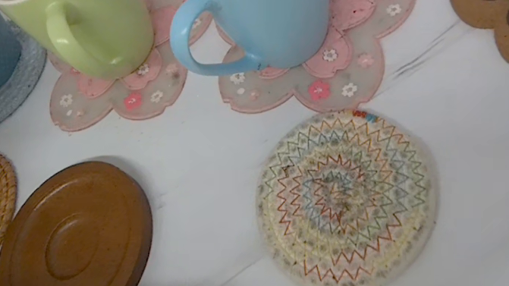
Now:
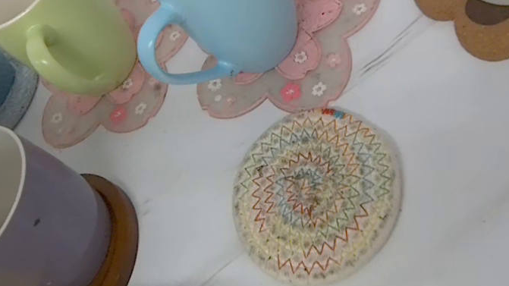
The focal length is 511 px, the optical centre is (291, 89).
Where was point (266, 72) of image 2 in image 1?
[293, 68]
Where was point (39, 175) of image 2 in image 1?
moved
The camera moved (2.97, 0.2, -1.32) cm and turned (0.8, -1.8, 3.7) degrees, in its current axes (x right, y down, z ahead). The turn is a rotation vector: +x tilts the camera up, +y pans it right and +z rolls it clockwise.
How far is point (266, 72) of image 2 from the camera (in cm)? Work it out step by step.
Same point in image 1: (293, 68)
Lens distortion: small
Without the rotation = (293, 68) rotated by (-0.8, 1.8, -3.7) degrees = (308, 75)
Parallax in x = 308 − 266 = 42 px
Pixels from centre = 308 − 291 = 17 px
Depth = (focal length × move right − pixels from centre × move ahead) ÷ parallax = (511 × 2.97 − 17 × (-1.32)) ÷ 42 = (1517.67 − (-22.44)) ÷ 42 = 1540.11 ÷ 42 = 36.7 cm
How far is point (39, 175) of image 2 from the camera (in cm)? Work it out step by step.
Same point in image 1: it moved, so can't triangulate
Depth ≈ 28.7 cm
